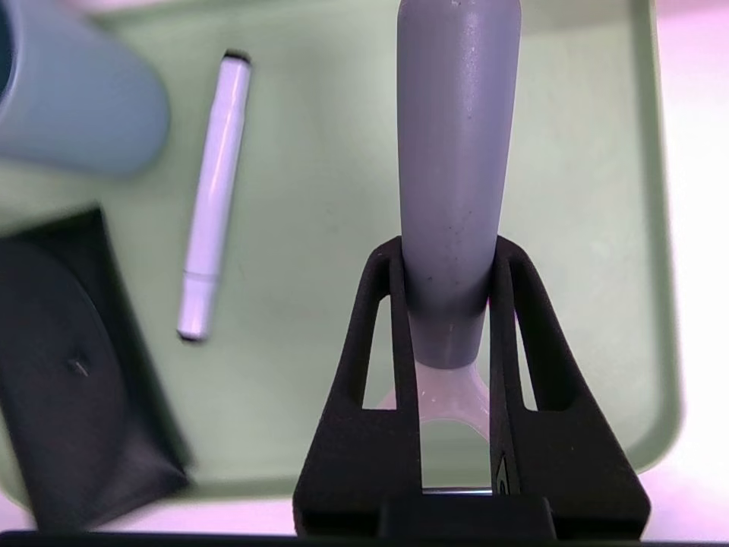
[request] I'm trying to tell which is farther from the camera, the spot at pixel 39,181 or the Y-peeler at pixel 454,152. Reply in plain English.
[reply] I'd go with the spot at pixel 39,181.
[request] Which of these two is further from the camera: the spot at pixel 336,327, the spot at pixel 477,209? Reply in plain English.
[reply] The spot at pixel 336,327 is the more distant one.
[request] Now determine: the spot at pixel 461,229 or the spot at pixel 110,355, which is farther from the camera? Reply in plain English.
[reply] The spot at pixel 110,355, by depth.
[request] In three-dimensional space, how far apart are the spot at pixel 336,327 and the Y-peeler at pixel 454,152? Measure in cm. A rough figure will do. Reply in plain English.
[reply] That's roughly 18 centimeters.
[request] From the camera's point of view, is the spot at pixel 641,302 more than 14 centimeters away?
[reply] yes
